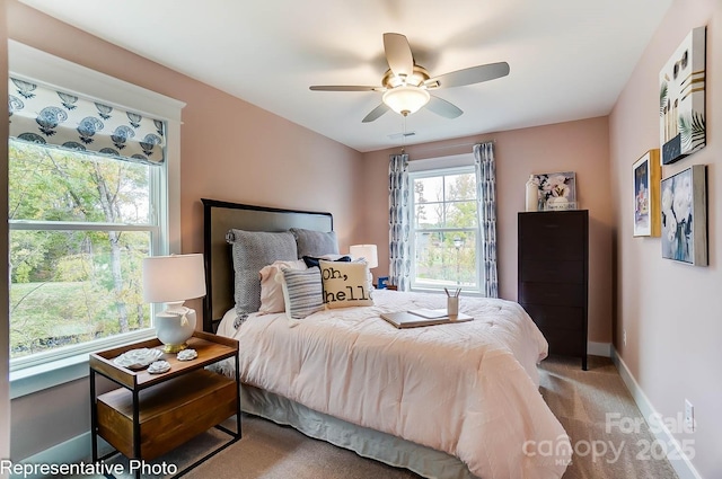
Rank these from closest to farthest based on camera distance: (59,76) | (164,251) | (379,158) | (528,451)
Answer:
(528,451), (59,76), (164,251), (379,158)

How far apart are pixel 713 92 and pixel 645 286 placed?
1477 millimetres

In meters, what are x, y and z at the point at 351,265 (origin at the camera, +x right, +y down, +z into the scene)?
(-0.08, 0.22, 2.84)

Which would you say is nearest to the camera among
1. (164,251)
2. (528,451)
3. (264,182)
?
(528,451)

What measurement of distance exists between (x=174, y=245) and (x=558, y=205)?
3812 mm

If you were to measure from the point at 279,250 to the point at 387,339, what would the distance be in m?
1.45

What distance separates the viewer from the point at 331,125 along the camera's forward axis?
3812 mm

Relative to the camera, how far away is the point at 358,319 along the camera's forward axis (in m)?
2.30

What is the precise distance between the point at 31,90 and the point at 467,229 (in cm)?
415

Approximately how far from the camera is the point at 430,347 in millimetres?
1781

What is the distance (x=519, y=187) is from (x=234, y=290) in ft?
11.1

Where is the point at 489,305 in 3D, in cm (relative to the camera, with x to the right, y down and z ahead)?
(101, 52, 260)

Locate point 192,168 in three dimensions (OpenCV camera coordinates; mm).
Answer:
(-1358, -572, 2666)

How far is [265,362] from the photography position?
2271mm

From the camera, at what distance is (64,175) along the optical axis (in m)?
2.04

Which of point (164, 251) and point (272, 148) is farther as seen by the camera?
point (272, 148)

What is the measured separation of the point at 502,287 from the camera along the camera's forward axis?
4.09 meters

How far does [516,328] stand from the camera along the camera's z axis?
7.25ft

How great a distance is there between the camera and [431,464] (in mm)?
1751

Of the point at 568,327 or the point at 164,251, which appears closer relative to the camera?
the point at 164,251

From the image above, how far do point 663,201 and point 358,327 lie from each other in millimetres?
1992

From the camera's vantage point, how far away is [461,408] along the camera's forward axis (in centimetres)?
160

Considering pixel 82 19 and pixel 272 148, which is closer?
pixel 82 19
